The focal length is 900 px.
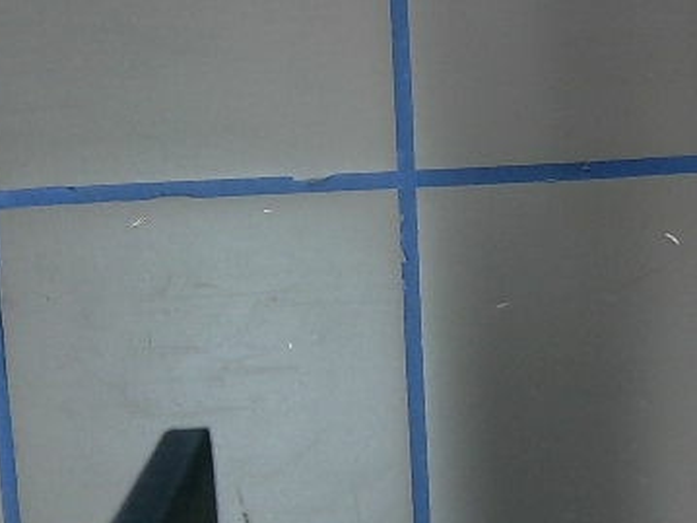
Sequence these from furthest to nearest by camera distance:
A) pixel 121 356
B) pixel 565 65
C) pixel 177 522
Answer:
pixel 121 356, pixel 565 65, pixel 177 522

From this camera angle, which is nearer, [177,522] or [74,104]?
[177,522]

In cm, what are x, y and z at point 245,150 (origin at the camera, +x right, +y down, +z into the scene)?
(-5.8, -6.2, 50.9)

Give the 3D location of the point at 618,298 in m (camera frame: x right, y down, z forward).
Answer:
(0.152, 0.021, 0.499)

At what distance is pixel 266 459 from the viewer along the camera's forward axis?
0.523 meters

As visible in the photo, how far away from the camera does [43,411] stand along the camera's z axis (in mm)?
531

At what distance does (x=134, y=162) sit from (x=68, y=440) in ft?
0.537

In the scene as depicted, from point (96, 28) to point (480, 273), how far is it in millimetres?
255

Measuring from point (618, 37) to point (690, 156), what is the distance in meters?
0.077

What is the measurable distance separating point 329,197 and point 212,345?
0.351 feet

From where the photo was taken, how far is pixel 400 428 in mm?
515

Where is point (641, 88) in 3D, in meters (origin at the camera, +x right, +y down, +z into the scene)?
(0.163, -0.096, 0.488)

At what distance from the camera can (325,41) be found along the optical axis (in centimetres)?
50.0

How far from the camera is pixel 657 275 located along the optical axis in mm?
496

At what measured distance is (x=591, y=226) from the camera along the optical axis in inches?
19.55

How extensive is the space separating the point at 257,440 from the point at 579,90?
0.269m

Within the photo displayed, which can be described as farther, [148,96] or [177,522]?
[148,96]

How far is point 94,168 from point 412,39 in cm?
19.3

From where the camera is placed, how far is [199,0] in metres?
0.504

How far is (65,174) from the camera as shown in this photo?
20.40 inches

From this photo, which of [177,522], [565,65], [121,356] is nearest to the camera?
[177,522]

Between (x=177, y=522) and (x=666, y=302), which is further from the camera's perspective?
(x=666, y=302)

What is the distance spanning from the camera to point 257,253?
0.513 m
